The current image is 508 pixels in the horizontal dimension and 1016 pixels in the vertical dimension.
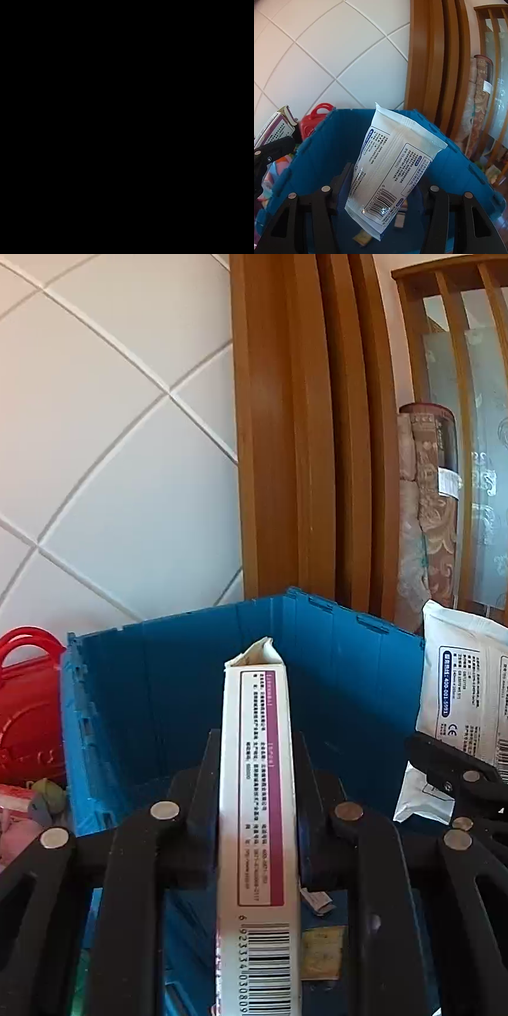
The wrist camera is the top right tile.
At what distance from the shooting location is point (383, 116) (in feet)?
0.332

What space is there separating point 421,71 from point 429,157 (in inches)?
26.79

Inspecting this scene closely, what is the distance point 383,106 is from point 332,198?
749 millimetres

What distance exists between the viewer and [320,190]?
68 millimetres

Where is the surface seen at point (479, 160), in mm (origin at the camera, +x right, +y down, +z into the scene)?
(1110, 356, 978)

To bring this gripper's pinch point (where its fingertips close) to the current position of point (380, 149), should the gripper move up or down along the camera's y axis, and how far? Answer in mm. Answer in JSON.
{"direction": "up", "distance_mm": 27}

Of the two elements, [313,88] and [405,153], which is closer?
[405,153]

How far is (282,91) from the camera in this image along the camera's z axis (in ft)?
1.890

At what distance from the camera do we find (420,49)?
56.9 cm

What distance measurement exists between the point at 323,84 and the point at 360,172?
0.710 metres

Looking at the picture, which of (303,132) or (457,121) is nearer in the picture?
(303,132)

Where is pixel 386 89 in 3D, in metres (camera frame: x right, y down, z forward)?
(0.035, -0.241, 0.746)

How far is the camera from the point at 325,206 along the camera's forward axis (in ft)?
0.180

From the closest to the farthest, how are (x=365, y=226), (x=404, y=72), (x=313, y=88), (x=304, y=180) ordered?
(x=365, y=226) < (x=304, y=180) < (x=313, y=88) < (x=404, y=72)

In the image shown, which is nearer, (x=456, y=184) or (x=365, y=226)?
(x=365, y=226)

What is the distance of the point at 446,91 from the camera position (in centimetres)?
67.4

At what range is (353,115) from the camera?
559 mm

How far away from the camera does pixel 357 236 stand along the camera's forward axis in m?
0.266

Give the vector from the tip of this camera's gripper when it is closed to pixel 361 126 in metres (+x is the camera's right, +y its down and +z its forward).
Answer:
(-0.098, -0.047, 0.453)

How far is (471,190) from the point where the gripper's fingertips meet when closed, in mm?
221

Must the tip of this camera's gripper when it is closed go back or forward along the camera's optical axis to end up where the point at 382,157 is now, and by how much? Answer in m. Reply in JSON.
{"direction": "back", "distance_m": 0.039}

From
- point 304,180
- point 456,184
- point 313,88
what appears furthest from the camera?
point 313,88

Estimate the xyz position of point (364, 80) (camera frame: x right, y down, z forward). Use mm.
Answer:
(-102, -285, 694)

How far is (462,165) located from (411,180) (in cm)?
23.1

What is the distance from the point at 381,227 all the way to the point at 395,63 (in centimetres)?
78.8

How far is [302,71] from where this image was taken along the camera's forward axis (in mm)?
571

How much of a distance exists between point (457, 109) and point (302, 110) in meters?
1.074
